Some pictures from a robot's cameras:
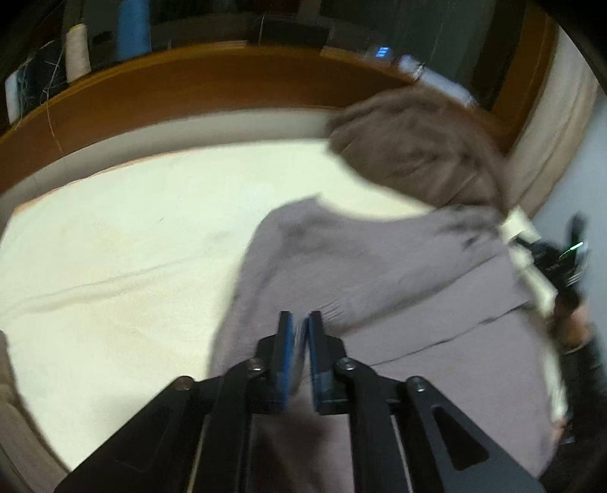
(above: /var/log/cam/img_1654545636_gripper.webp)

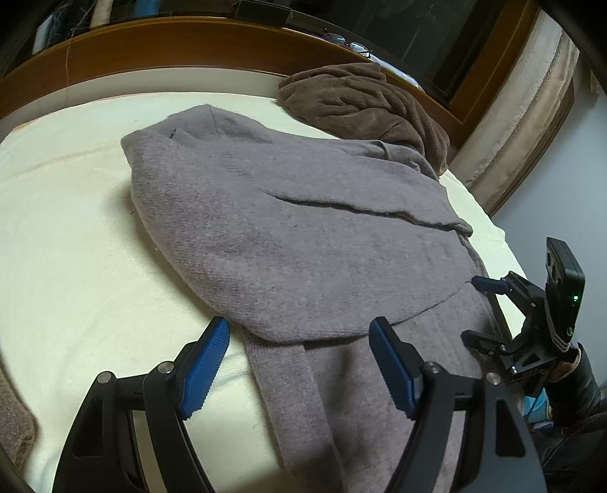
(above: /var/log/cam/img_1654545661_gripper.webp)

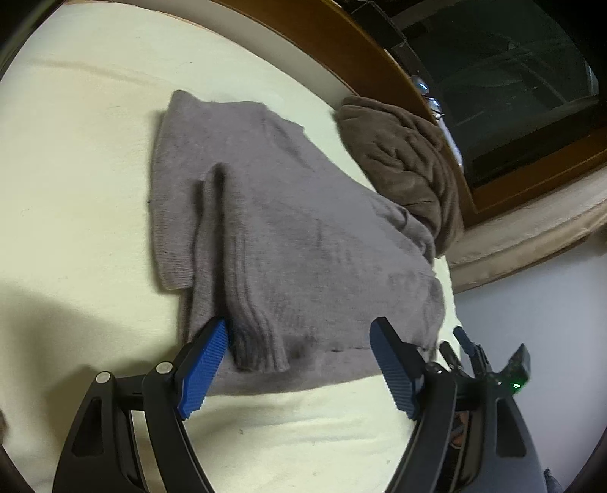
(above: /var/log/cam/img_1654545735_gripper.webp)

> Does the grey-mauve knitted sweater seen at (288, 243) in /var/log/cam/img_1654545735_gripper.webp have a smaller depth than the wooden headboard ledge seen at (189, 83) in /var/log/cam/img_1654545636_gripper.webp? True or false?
True
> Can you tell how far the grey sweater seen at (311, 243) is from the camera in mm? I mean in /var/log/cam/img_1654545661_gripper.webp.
165 millimeters
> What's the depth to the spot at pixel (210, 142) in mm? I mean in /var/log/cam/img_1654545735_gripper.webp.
140 millimeters
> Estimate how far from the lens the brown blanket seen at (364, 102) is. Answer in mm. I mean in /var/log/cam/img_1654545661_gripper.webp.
327 millimeters
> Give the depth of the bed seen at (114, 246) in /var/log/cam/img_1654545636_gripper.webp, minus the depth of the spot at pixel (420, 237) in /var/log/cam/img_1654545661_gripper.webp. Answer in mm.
-51 millimeters
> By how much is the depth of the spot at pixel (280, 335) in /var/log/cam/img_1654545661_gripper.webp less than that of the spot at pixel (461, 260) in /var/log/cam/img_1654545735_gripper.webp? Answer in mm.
667 millimeters
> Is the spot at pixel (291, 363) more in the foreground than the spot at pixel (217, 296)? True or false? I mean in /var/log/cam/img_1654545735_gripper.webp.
False
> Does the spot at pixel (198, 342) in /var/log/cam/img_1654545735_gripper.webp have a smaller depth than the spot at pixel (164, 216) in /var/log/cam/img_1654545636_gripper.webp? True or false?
True
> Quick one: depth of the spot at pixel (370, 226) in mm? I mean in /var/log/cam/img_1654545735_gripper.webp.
262 millimeters
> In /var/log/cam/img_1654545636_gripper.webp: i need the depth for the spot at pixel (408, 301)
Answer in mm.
183 millimeters
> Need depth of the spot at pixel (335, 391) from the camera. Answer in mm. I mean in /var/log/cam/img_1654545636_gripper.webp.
67 millimeters
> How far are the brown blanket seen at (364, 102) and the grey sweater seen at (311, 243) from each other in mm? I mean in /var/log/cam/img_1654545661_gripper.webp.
321 millimeters
